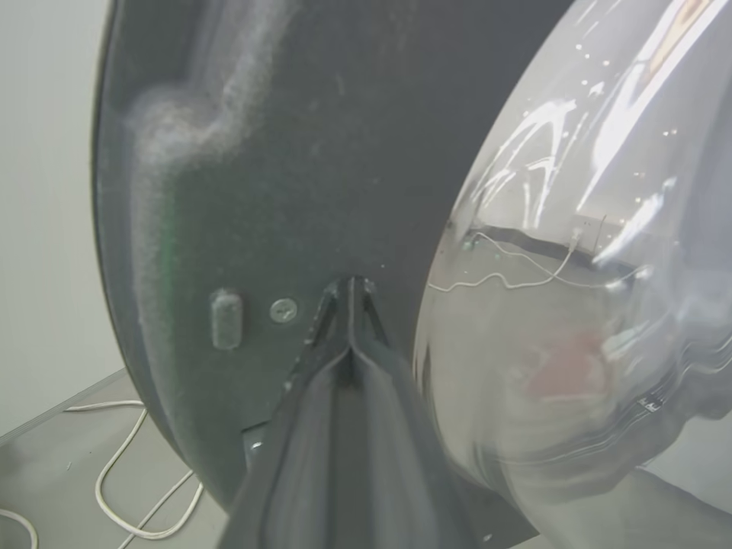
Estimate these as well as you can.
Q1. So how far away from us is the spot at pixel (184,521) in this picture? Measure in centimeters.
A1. 57

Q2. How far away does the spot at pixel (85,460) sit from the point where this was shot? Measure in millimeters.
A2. 671

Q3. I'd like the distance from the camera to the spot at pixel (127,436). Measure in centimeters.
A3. 71

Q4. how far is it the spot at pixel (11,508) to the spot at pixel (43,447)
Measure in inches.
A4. 5

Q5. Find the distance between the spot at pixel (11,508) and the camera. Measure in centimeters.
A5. 60

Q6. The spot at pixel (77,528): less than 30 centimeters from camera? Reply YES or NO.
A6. NO

